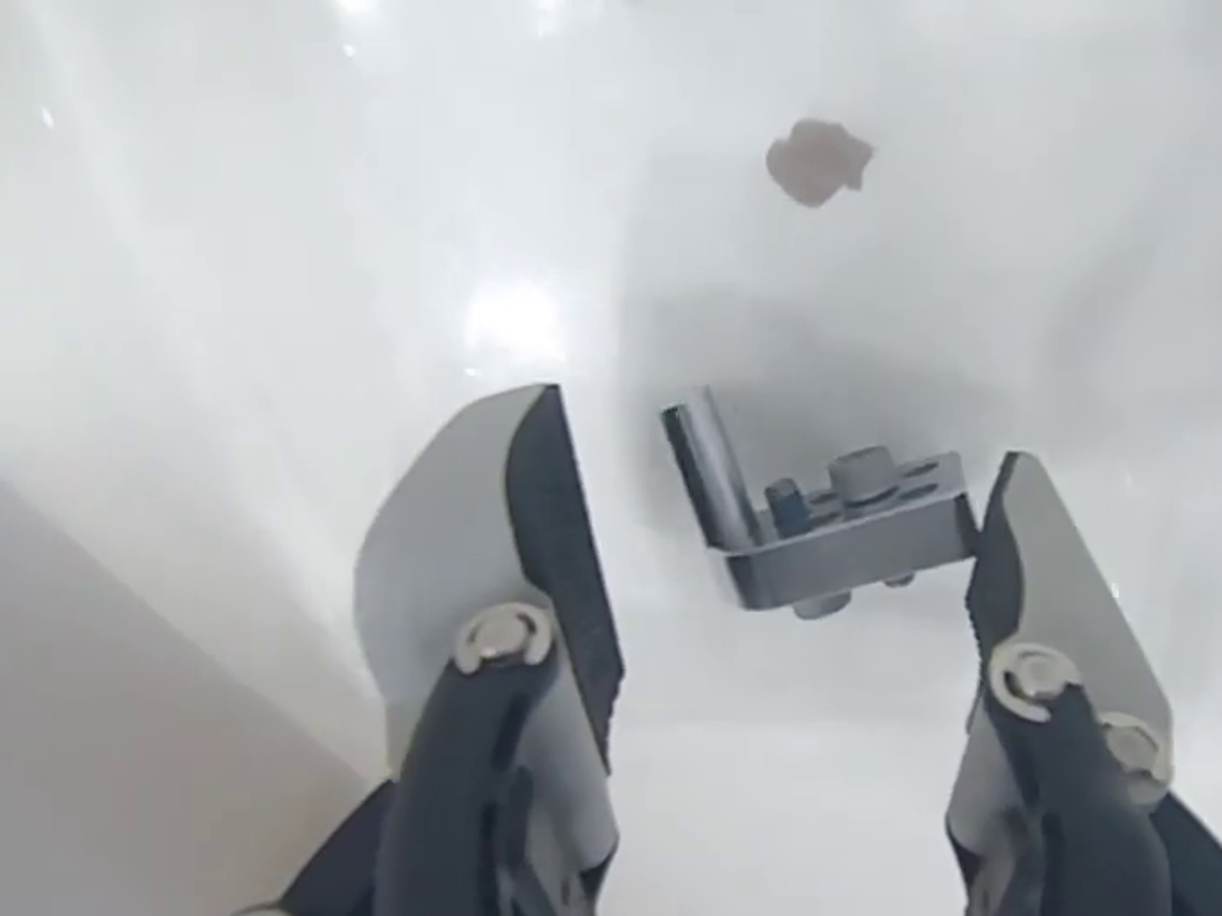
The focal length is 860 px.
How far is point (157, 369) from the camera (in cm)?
13.7
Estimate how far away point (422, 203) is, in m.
0.119
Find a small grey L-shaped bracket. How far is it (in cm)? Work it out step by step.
Position in the image: (826, 532)
Opposite edges: (685, 489), (965, 560)
Span in pixels = √((965 - 685)² + (560 - 489)²) = 289 px
Physical span ≈ 4.1 cm
Distance from the camera = focal length · physical span / span in pixels = 860 · 4.1 / 289 = 12.2 cm
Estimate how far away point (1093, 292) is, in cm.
11.8
